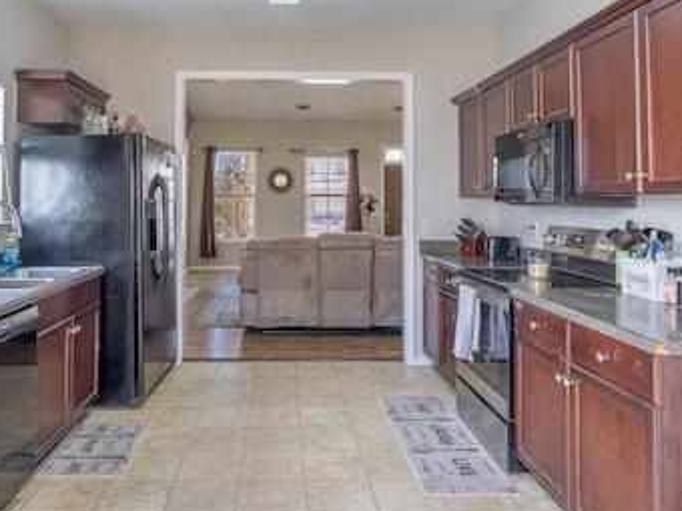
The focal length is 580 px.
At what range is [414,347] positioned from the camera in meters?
4.85

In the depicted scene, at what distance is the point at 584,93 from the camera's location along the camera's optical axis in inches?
114

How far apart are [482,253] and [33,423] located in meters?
3.30

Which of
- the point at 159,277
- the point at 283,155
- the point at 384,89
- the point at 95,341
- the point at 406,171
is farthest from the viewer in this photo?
the point at 283,155

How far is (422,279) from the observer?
480cm

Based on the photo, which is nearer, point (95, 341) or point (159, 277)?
point (95, 341)

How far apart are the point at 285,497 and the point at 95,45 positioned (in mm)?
3804

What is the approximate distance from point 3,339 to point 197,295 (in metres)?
5.85

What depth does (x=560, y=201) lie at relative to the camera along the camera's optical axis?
10.2ft

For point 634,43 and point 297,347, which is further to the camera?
point 297,347

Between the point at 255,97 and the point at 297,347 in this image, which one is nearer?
the point at 297,347

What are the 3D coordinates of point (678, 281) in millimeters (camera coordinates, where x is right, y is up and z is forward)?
(1336, -101, 2483)

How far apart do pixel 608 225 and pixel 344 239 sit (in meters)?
3.01

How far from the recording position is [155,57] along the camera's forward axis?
4.53 m

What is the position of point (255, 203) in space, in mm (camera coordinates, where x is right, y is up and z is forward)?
(-1601, 964, 10481)

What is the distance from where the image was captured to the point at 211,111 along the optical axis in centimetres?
948

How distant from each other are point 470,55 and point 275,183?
5995 millimetres

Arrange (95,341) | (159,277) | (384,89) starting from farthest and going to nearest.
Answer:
1. (384,89)
2. (159,277)
3. (95,341)

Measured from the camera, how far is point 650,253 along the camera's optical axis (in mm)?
2676

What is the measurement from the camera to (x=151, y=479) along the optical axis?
8.80 ft

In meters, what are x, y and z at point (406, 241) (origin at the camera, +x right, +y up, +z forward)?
(0.52, 0.12, 4.89)

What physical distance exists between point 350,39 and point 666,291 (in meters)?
3.20

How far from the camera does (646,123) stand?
7.97 ft
